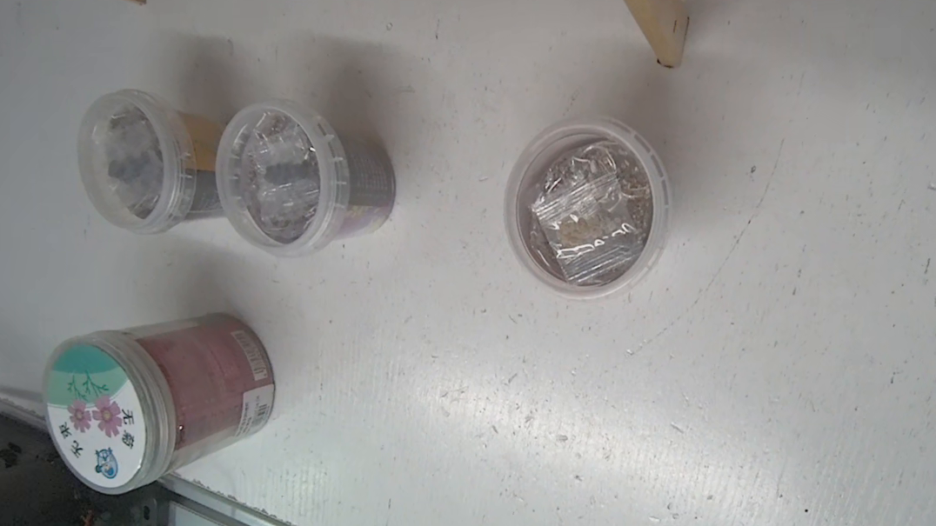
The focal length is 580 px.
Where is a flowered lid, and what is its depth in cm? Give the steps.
Position in the image: (97, 421)
Opposite edges: (62, 351), (129, 484)
Apparent span = √((129 − 62)² + (484 − 351)²) = 149 px
Real span ≈ 7.5 cm
Distance from the camera = focal length × real span / apparent span = 580 × 7.5 / 149 = 29.2 cm
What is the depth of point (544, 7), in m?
0.29
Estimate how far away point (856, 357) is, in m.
0.27
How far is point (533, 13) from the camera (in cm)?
28.9
